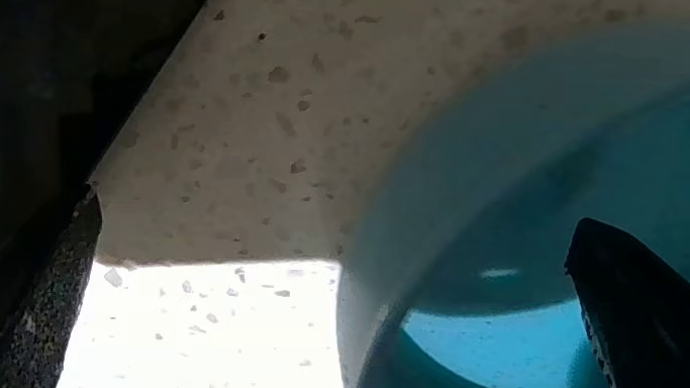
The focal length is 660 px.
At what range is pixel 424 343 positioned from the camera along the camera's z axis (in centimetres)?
16.0

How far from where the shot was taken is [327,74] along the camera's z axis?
0.432 feet

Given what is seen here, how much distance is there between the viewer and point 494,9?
0.433 ft

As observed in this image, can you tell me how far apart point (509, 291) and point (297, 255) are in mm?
51

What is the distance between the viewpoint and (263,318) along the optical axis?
153 millimetres

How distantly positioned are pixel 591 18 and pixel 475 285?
2.41 inches

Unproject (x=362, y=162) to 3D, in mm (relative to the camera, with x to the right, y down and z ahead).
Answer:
(3, -6, 141)

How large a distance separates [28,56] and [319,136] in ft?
0.19

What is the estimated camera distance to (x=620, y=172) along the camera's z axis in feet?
0.49

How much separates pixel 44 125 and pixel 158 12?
3.0 cm

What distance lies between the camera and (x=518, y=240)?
153 mm

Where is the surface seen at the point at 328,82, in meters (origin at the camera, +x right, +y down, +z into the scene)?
(-0.004, -0.022, 0.133)

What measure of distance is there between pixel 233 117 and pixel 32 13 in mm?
41

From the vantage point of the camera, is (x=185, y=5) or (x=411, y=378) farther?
(x=411, y=378)

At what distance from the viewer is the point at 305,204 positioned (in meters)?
0.14

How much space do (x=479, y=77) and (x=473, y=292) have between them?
51 millimetres

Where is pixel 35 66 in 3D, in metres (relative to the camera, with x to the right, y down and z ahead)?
(-0.055, -0.023, 0.114)

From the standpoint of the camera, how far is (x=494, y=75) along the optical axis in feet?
0.45

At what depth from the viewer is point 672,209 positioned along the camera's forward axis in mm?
157

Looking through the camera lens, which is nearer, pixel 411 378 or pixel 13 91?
pixel 13 91
